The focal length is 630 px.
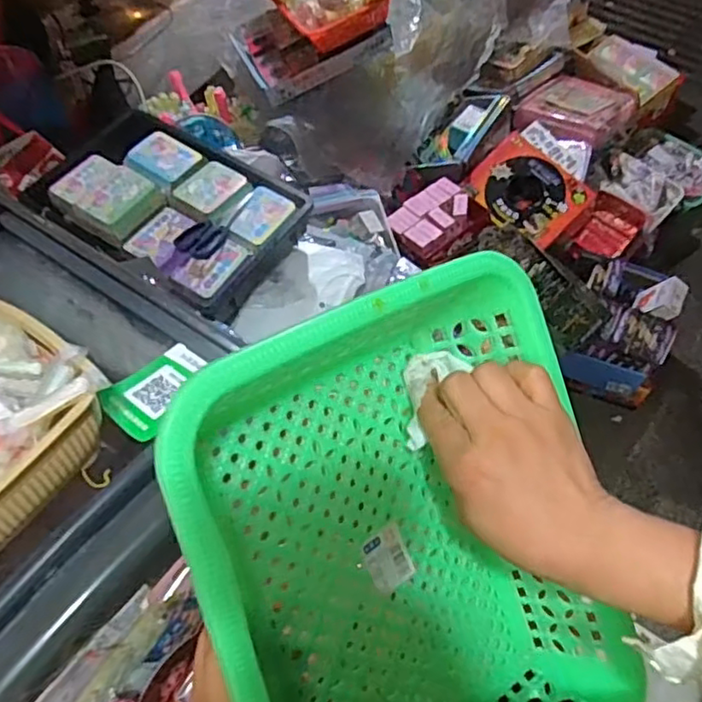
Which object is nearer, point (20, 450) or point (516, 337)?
point (516, 337)

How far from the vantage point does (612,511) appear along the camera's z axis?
0.33m

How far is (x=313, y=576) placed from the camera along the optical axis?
350 mm

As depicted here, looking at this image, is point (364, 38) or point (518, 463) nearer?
point (518, 463)

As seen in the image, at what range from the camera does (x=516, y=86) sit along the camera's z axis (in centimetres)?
182.4

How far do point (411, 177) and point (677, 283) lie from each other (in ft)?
2.12

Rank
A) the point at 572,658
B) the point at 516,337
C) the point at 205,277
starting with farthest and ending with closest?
the point at 205,277 → the point at 572,658 → the point at 516,337

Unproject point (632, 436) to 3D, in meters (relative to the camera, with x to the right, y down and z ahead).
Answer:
(0.699, 0.214, 1.519)

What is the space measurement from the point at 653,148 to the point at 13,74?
5.424 feet

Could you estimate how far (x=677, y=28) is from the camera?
2249 millimetres

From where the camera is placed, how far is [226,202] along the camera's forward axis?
1.10 metres

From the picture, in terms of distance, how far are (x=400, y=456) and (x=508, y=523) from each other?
0.283 feet

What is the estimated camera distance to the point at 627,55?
6.280 feet

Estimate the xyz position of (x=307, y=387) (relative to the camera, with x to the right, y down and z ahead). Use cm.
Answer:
(-2.4, 2.1, 35.8)

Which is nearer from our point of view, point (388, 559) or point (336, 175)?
point (388, 559)

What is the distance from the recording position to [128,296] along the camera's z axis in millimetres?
786

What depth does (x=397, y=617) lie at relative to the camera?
0.38m

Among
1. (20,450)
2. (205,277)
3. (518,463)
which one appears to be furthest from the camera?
(205,277)

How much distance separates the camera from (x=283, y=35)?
1.46m

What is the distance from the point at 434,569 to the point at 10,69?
4.294 ft

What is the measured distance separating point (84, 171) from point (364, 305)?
1.02 m

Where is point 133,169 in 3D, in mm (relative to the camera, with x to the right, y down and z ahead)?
(-368, -308, 1110)

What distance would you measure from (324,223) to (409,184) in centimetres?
25.2
